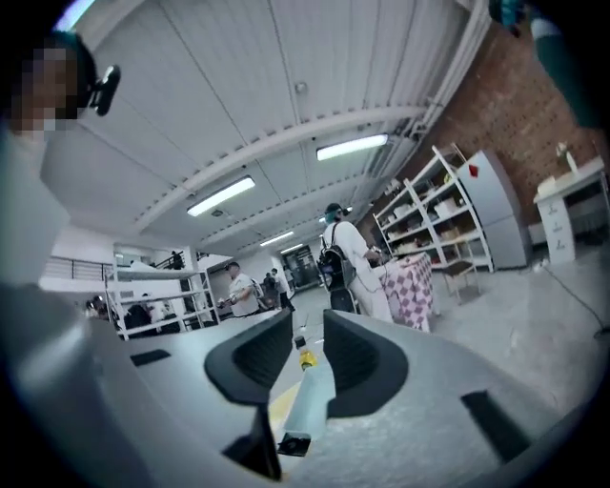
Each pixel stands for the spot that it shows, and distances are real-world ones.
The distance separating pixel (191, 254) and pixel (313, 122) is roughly 13 feet.
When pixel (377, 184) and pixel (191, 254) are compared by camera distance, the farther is pixel (377, 184).
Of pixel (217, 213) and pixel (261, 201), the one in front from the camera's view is pixel (217, 213).
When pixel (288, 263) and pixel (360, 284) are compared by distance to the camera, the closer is pixel (360, 284).
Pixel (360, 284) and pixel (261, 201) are 9 feet apart.
